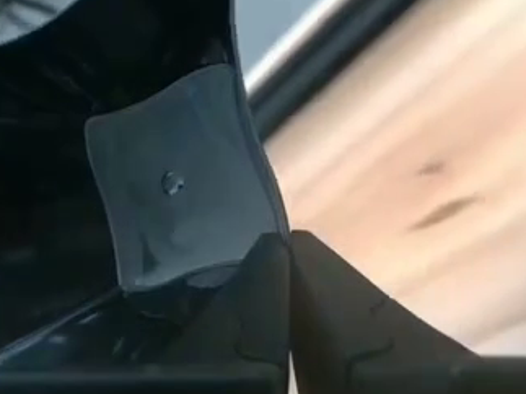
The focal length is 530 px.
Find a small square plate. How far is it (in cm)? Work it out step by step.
Location: (118, 147)
Endpoints: (106, 210), (264, 158)
Apparent size = sqrt((264 - 106)^2 + (210 - 158)^2) = 166 px
Actual size ≈ 4.5 cm
Depth = focal length * actual size / apparent size = 530 * 4.5 / 166 = 14.4 cm
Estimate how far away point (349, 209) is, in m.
0.250
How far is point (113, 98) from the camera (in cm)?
14.5
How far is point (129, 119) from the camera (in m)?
0.146
